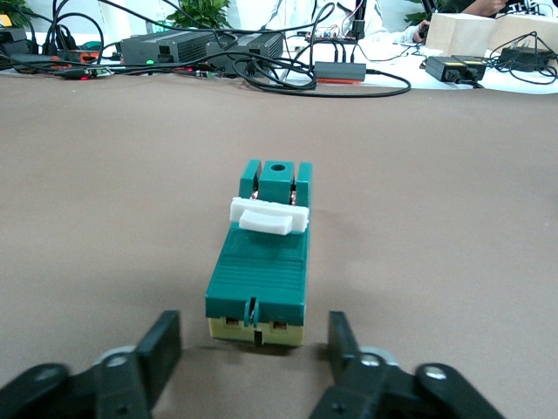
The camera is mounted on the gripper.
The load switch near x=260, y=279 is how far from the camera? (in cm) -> 15.2
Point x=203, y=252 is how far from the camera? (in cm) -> 21.3
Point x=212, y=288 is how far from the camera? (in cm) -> 14.8
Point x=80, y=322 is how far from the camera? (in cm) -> 16.7
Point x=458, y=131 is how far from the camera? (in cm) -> 40.1
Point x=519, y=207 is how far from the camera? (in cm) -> 26.0
